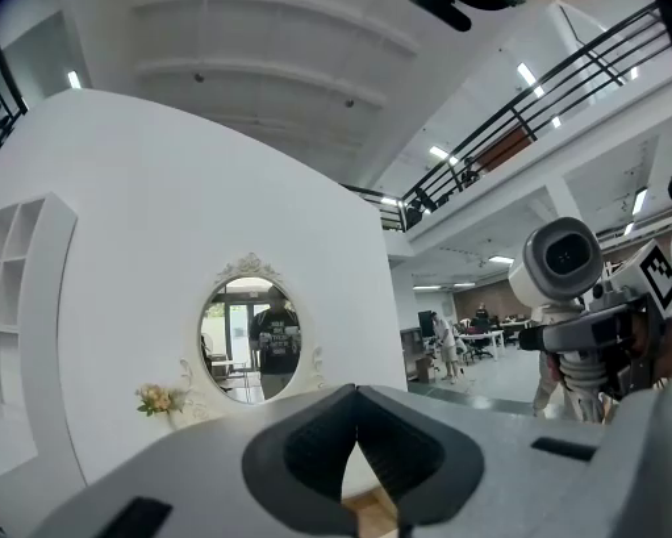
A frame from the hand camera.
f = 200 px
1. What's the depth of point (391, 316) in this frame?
1105 millimeters
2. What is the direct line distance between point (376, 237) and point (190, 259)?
1041 millimeters
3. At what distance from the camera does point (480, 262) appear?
4281 millimeters
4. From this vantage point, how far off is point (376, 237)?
1266 millimeters
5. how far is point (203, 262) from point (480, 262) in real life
5456 millimeters
